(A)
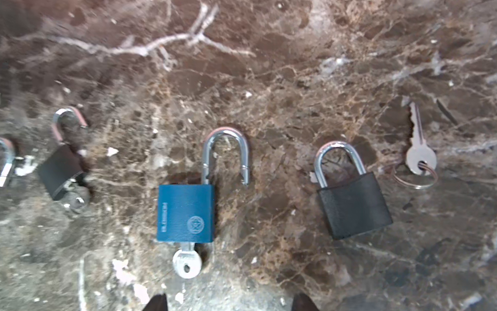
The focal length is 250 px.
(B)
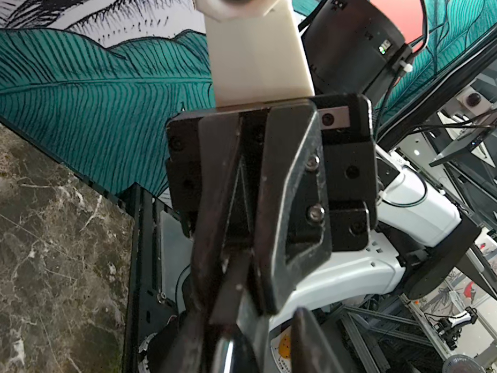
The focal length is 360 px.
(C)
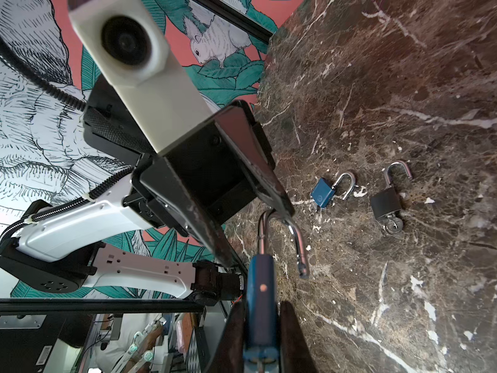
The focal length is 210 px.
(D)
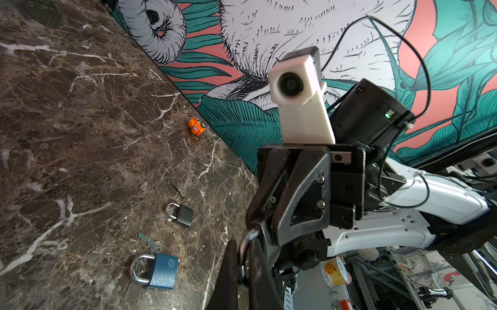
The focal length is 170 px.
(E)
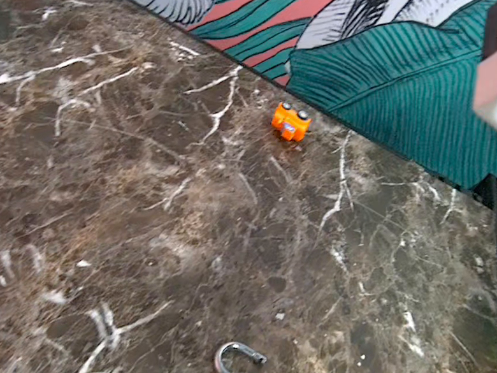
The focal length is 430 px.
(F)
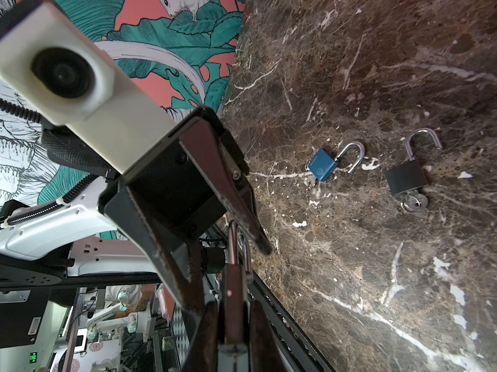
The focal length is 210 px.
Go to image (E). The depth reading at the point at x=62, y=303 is 32.3 centimeters.
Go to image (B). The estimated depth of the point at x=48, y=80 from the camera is 53.2 centimeters.
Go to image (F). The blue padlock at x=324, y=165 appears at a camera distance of 32.4 centimeters.
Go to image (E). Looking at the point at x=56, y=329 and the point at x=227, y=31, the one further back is the point at x=227, y=31.
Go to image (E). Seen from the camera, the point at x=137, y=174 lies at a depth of 42.4 centimeters.
